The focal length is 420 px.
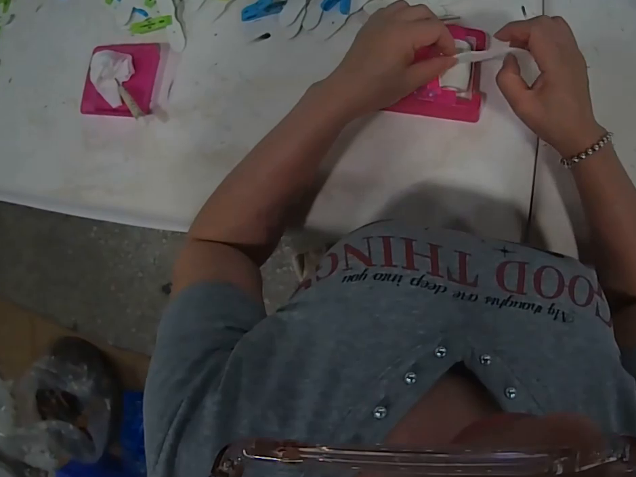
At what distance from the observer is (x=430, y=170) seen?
419 mm

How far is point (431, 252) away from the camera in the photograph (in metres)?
0.277

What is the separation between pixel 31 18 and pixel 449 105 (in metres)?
0.669

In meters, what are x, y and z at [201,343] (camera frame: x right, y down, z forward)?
(-0.075, 0.067, 0.252)

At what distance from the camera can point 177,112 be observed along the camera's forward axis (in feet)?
1.504

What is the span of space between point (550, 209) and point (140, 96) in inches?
19.09

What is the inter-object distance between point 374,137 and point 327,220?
10.1 centimetres

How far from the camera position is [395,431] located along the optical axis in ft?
0.656

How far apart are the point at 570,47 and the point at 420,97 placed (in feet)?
0.518

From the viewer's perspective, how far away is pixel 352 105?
1.104 ft

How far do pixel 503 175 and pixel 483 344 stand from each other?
0.798 feet

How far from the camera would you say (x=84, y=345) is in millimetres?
1405

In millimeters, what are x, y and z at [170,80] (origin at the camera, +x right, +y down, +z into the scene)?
(-184, -186, 459)

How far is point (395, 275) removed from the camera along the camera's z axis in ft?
0.873

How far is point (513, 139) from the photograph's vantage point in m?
0.406

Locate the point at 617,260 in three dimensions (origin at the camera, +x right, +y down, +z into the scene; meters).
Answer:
(0.269, 0.024, 0.307)

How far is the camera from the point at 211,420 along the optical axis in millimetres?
205
